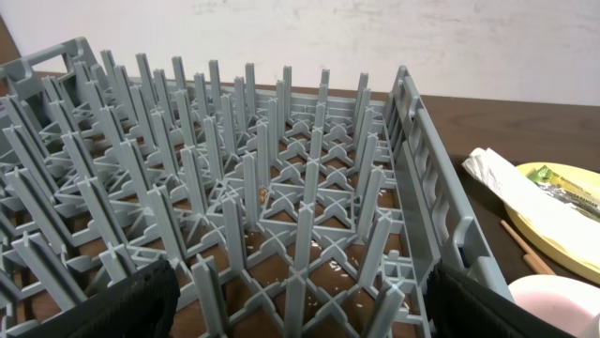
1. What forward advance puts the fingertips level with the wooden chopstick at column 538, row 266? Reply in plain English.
To be level with the wooden chopstick at column 538, row 266, the gripper must still advance 14.2 cm.
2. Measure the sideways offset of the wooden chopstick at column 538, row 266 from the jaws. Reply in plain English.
The lateral move that lines the hand up with the wooden chopstick at column 538, row 266 is 22.0 cm to the right.
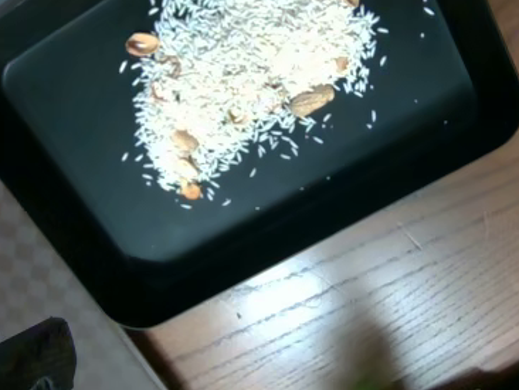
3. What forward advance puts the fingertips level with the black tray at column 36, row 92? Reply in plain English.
To be level with the black tray at column 36, row 92, the gripper must still advance 20.3 cm.
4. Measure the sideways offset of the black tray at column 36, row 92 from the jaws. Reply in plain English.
The lateral move that lines the hand up with the black tray at column 36, row 92 is 15.8 cm to the left.
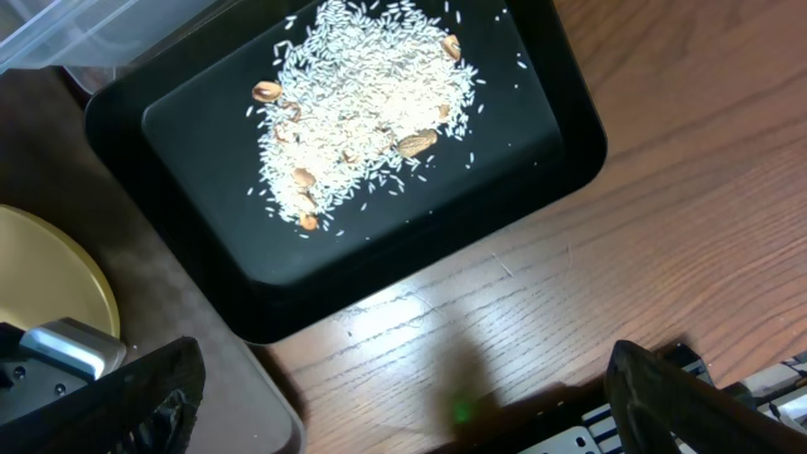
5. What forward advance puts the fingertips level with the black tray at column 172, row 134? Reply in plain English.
To be level with the black tray at column 172, row 134, the gripper must still advance 20.4 cm.
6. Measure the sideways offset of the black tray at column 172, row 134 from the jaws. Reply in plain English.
The lateral move that lines the hand up with the black tray at column 172, row 134 is 15.6 cm to the left.
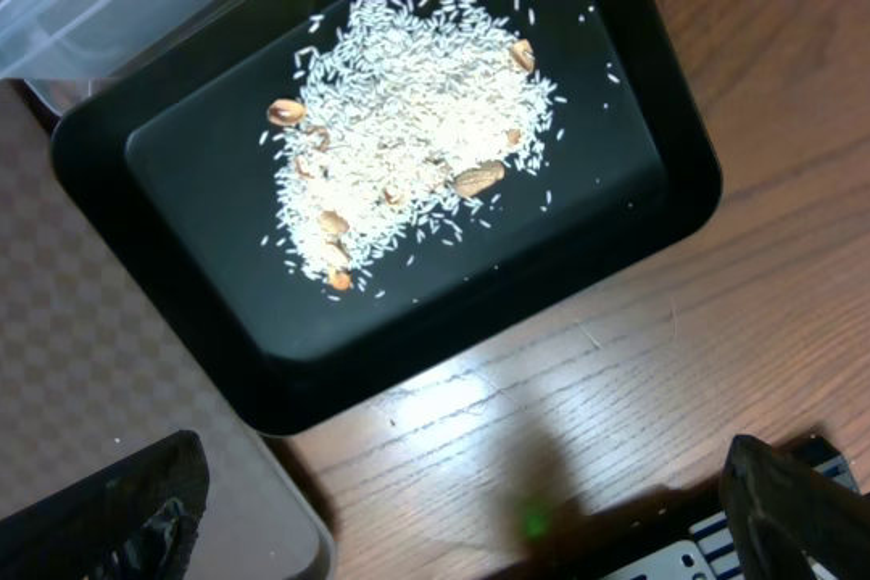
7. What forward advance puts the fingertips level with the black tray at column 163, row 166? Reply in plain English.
To be level with the black tray at column 163, row 166, the gripper must still advance 20.4 cm.
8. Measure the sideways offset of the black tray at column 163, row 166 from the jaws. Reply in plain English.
The lateral move that lines the hand up with the black tray at column 163, row 166 is 15.7 cm to the left.
